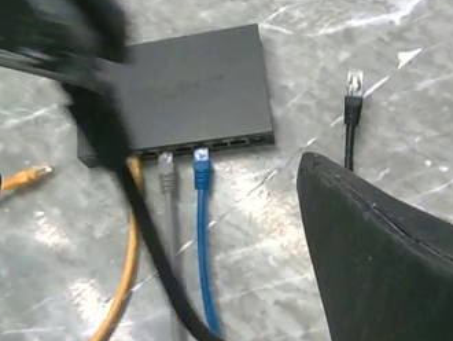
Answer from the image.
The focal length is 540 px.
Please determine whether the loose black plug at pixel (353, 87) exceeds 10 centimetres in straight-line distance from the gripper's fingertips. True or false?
True.
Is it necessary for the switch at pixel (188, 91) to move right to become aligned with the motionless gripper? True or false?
False.
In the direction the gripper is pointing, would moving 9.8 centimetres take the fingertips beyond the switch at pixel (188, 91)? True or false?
False.
